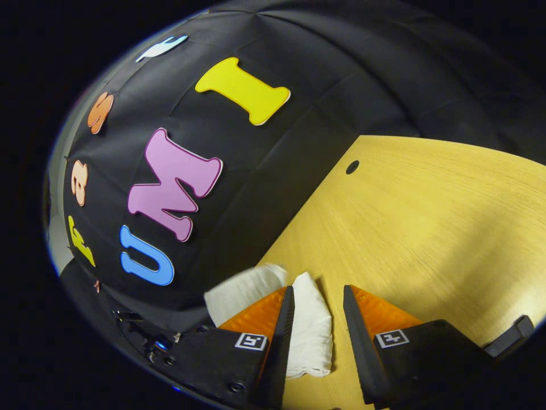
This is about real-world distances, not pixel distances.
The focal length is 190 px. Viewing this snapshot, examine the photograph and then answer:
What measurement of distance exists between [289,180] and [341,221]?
0.288 meters

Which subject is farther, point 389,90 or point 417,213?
point 389,90

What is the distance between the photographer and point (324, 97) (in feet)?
1.718

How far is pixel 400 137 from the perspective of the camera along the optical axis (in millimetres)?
356

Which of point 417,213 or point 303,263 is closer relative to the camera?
point 417,213

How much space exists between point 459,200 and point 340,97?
1.879 ft

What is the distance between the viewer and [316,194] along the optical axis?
0.652m

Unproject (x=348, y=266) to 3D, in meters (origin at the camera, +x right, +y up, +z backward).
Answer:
(0.139, -0.133, -0.305)

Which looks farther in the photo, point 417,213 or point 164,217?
point 164,217

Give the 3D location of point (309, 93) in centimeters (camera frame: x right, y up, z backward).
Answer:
(10.3, 44.1, -51.4)

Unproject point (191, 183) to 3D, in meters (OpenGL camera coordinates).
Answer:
(-0.276, 0.083, -0.571)

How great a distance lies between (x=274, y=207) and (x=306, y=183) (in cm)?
15.5

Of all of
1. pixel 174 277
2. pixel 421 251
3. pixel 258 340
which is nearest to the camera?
pixel 258 340

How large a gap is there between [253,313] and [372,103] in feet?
2.354

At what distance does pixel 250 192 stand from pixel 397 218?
1.565ft

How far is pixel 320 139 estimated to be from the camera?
1.944ft

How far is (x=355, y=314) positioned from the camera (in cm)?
8.6

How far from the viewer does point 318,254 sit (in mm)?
424

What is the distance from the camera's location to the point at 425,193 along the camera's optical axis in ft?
0.712

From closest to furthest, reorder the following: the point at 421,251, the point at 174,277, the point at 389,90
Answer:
the point at 421,251 < the point at 389,90 < the point at 174,277

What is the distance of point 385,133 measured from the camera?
0.547m

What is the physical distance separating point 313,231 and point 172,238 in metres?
0.531

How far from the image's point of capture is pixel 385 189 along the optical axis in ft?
1.058
